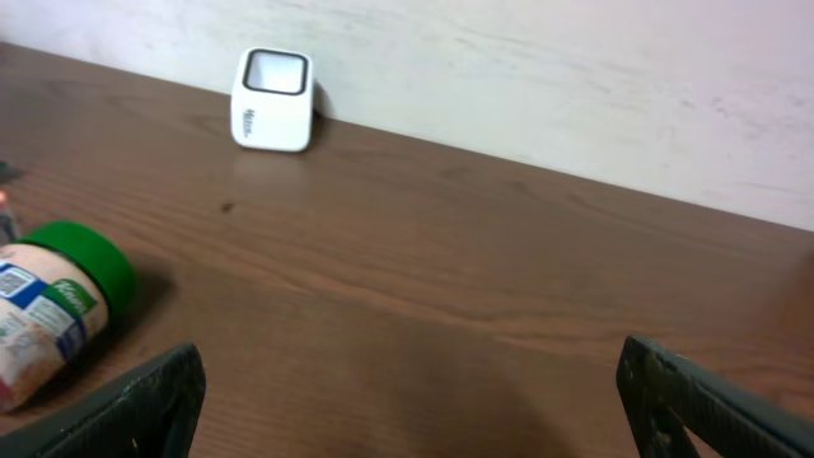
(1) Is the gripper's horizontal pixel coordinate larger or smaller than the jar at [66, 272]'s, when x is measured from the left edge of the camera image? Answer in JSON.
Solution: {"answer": "larger"}
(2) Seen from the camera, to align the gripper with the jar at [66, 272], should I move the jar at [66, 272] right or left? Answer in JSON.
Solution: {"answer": "right"}
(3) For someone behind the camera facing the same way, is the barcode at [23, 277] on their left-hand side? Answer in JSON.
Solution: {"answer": "yes"}
